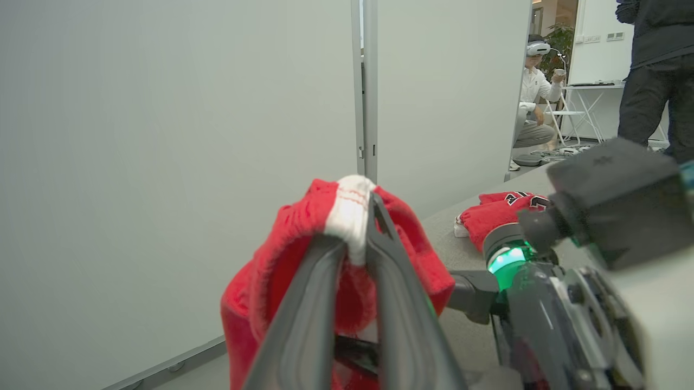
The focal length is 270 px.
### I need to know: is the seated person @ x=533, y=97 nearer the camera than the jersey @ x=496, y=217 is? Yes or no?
no

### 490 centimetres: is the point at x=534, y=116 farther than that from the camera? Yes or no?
no

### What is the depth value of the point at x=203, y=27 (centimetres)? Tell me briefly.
The depth of the point at x=203, y=27 is 48 centimetres.

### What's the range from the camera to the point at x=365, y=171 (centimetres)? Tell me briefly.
In this image, the depth of the point at x=365, y=171 is roughly 80 centimetres.

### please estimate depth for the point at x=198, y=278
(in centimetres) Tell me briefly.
The point at x=198, y=278 sits 59 centimetres from the camera.

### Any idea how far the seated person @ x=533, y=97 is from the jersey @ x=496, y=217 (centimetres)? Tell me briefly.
Measured in 3D, the distance from the seated person @ x=533, y=97 to the jersey @ x=496, y=217 is 242 centimetres.

